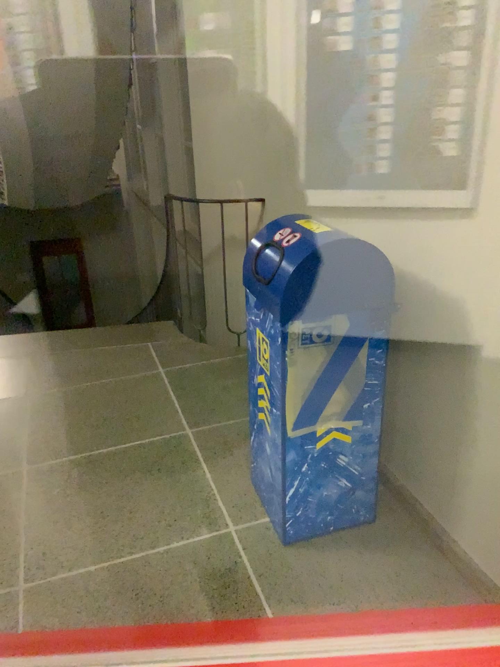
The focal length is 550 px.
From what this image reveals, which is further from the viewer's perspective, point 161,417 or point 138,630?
point 161,417

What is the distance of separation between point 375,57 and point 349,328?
942mm

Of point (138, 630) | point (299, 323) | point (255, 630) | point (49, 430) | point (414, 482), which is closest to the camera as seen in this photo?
point (255, 630)

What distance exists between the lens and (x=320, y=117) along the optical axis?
2.31 meters

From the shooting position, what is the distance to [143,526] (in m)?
1.63

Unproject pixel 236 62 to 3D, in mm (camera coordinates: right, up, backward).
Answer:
(-69, 1524, -3207)

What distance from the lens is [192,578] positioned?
1.75 meters

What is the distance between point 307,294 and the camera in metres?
1.12

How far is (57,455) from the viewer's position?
2.42 meters

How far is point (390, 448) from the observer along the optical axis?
214 centimetres

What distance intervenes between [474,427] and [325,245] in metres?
0.71

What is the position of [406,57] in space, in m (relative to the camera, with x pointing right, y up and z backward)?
(0.49, 0.83, -1.72)

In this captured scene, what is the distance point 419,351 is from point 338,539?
2.38 feet

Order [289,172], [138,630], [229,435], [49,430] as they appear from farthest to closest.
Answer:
[49,430]
[229,435]
[289,172]
[138,630]

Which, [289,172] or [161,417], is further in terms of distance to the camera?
[161,417]

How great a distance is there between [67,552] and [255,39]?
8.49 feet

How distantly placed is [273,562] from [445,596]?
0.58 m

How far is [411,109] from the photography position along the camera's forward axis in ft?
5.69

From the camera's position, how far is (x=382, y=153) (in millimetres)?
1926

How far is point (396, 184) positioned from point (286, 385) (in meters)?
0.79

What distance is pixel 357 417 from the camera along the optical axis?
1.84 m

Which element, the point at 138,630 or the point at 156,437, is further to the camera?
the point at 156,437

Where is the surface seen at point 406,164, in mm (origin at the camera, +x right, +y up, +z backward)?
(514, 529, -1810)
